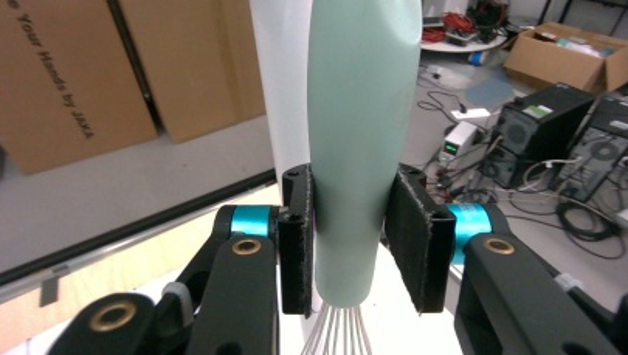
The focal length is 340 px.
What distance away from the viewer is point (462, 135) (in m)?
1.559

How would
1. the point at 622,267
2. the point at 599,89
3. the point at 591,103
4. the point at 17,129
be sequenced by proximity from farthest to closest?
the point at 599,89 > the point at 17,129 > the point at 591,103 > the point at 622,267

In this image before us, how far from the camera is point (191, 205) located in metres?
1.499

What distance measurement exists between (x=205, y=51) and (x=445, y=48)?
5.496 ft

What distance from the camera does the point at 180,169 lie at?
1.669m

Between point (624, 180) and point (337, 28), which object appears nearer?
point (337, 28)

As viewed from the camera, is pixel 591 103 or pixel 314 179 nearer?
pixel 314 179

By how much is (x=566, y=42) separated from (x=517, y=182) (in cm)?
118.2

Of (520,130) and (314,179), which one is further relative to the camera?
(520,130)

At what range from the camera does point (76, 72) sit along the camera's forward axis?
1.472 m

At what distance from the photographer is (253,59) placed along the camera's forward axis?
5.850 feet

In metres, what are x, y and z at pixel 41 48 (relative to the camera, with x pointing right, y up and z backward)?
(-1.103, 0.521, -1.363)

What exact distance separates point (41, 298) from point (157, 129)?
5.172ft

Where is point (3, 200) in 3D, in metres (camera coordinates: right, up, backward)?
(-1.409, -0.106, -1.530)

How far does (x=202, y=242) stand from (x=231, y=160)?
1216mm

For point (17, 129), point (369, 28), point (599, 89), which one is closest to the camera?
point (369, 28)

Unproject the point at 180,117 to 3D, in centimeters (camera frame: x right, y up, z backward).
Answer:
(-69.4, 31.5, -175.8)

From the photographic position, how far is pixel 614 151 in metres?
1.253

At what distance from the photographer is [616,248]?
49.57 inches

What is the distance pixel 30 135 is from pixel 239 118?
3.171 feet

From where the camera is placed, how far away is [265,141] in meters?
1.826

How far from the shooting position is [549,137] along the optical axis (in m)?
1.361

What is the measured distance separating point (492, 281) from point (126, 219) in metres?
1.623
